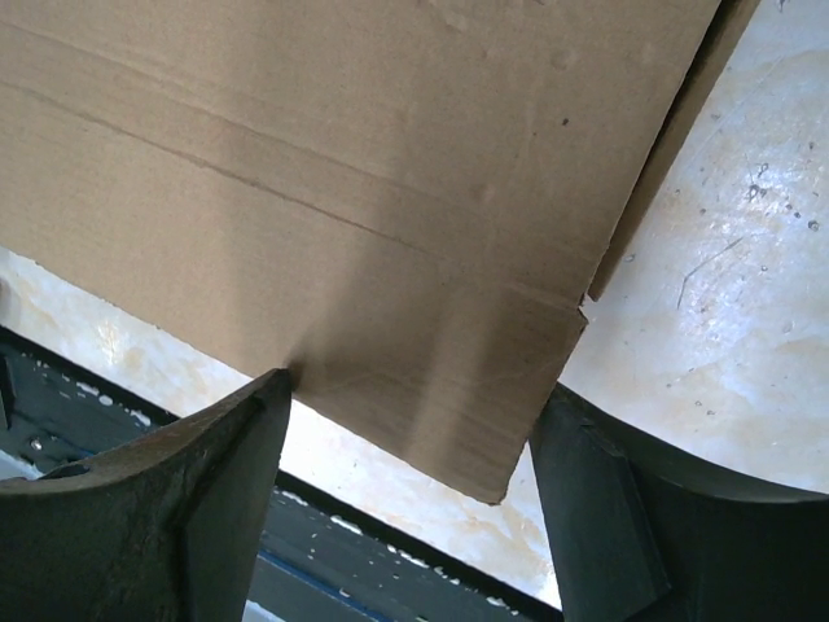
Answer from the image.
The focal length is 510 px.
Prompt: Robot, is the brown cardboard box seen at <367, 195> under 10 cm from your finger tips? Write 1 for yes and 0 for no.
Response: 1

